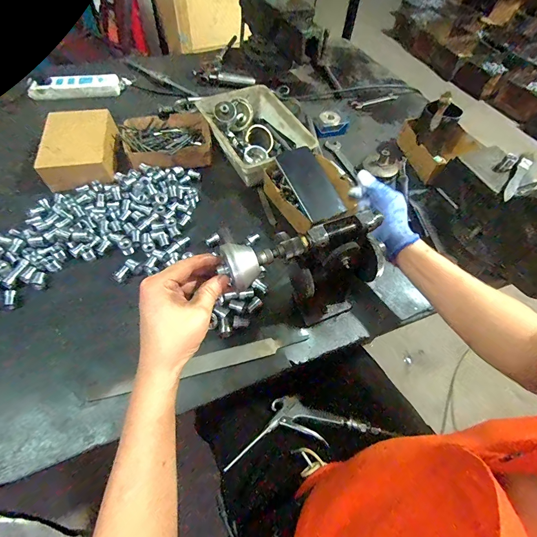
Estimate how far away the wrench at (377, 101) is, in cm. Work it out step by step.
Edge pixels: (351, 107), (398, 96)
Real size across the line of sight ≈ 13.3 cm
Size in pixels = √((398 − 351)² + (107 − 96)²) = 48 px
Focal length ≈ 310 px
Depth = focal length × real size ÷ size in pixels = 310 × 13.3 ÷ 48 = 85.9 cm
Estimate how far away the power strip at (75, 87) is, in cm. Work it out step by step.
Edge pixels: (27, 89), (122, 85)
Real size across the line of sight ≈ 23.4 cm
Size in pixels = √((122 − 27)² + (89 − 85)²) = 95 px
Depth = focal length × real size ÷ size in pixels = 310 × 23.4 ÷ 95 = 76.4 cm
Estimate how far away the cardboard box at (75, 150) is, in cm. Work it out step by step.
Edge pixels: (34, 160), (115, 160)
Real size across the line of sight ≈ 15.9 cm
Size in pixels = 115 − 34 = 81 px
Depth = focal length × real size ÷ size in pixels = 310 × 15.9 ÷ 81 = 60.9 cm
